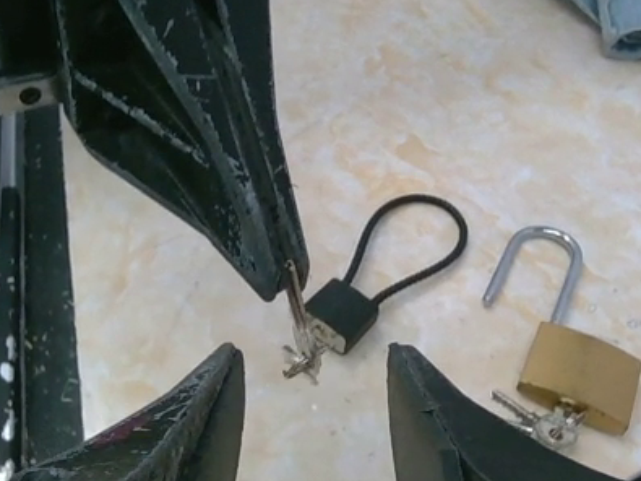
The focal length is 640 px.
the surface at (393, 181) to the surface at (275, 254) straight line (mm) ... 294
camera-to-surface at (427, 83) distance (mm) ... 524
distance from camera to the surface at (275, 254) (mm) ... 157
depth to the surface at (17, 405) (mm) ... 320
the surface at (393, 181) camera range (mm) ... 441
